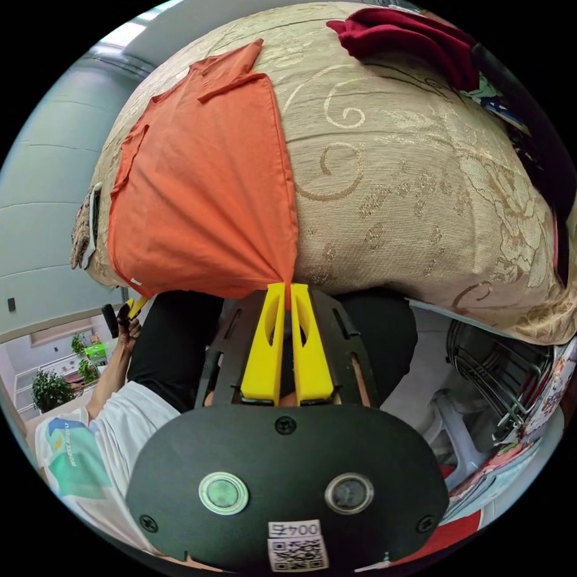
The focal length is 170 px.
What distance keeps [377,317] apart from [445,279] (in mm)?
115

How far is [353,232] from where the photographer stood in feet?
0.686

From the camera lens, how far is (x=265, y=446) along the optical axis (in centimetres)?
3.8

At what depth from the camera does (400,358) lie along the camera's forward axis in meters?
0.205

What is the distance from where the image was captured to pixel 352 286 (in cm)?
24.3

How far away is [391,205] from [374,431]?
0.233m

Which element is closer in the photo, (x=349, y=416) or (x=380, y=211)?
(x=349, y=416)

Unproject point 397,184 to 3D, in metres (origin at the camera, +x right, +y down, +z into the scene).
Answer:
(0.142, -0.136, 0.176)

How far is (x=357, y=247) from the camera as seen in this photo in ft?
0.698

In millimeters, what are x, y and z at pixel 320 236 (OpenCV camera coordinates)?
(43, -71, 228)

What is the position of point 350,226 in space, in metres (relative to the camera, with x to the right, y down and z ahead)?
(0.081, -0.080, 0.209)

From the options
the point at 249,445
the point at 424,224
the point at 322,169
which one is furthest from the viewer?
the point at 322,169

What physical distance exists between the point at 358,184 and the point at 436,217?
11.3 centimetres

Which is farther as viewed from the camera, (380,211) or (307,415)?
(380,211)

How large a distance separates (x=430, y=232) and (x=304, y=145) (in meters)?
0.221

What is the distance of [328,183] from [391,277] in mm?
155

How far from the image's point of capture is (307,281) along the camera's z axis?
0.861 feet

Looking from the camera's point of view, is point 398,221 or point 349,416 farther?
point 398,221

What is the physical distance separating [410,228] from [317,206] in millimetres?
128

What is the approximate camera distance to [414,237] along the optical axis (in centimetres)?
18.0

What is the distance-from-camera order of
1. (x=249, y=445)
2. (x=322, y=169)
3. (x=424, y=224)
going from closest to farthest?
(x=249, y=445) → (x=424, y=224) → (x=322, y=169)

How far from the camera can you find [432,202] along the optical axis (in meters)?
0.162

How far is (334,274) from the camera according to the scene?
9.50 inches
